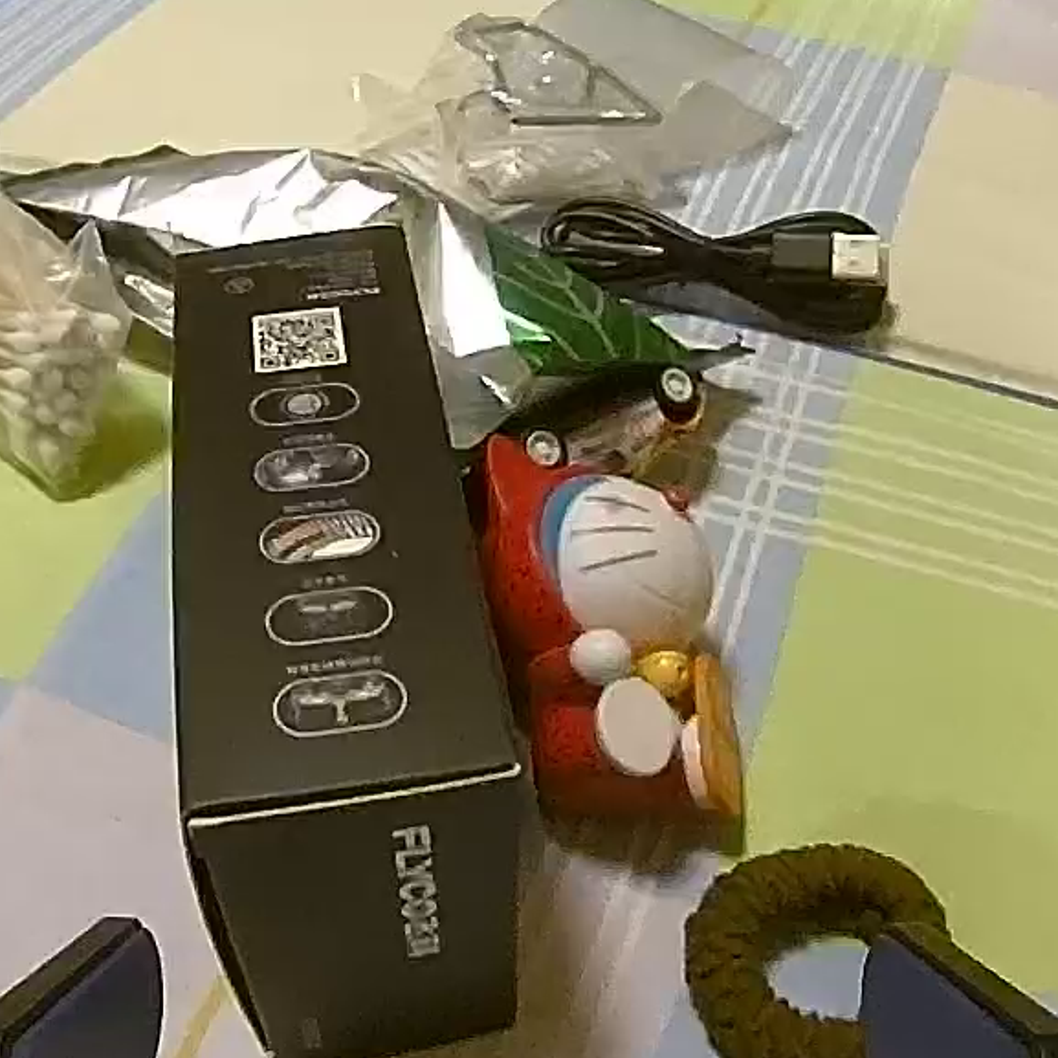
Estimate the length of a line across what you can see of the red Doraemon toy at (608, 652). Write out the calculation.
Actual size ~ 6.3 cm
Endpoints: (584, 469), (631, 814)
Apparent size = sqrt((631 - 584)**2 + (814 - 469)**2) = 348 px
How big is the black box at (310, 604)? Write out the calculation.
Actual size ~ 14.3 cm
Endpoints: (231, 248), (410, 1050)
Apparent size = sqrt((410 - 231)**2 + (1050 - 248)**2) = 822 px
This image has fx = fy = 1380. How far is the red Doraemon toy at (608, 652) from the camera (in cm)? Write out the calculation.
Distance from the camera = focal length * actual size / apparent size = 1380 * 6.3 / 348 = 25.0 cm
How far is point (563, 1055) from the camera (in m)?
0.225
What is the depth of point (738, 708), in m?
0.274
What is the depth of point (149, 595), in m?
0.290
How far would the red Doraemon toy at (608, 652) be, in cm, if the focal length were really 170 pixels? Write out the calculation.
Distance from the camera = focal length * actual size / apparent size = 170 * 6.3 / 348 = 3.1 cm
